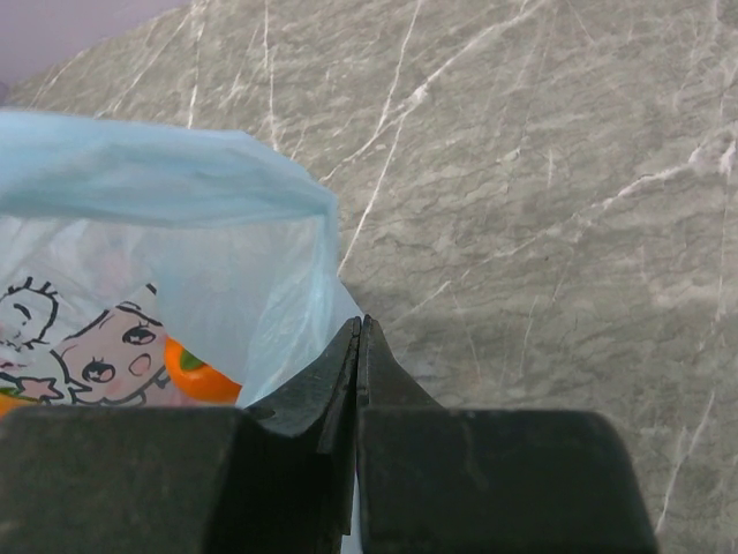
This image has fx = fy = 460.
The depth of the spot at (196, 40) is 55.1 cm.
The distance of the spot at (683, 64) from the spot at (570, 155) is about 9.0 cm.
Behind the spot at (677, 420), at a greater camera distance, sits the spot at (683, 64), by 6.6 cm.
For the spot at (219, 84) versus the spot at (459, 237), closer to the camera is the spot at (459, 237).
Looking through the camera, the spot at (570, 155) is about 29.5 cm away.
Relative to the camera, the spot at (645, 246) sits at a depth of 25.5 cm.
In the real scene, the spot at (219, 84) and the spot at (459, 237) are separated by 34.8 cm, point to point.
